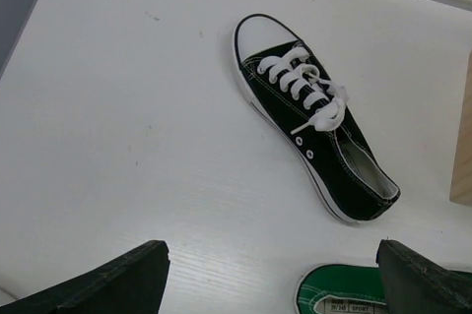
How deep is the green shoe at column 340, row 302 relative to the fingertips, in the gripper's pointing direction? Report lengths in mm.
Looks like 56 mm.

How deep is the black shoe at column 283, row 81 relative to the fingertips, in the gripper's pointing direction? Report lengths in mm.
Looks like 237 mm.

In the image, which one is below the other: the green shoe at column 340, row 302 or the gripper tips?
In the image, the green shoe at column 340, row 302 is below the gripper tips.

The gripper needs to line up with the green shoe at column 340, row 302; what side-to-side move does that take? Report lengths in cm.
Roughly 5.0 cm right.

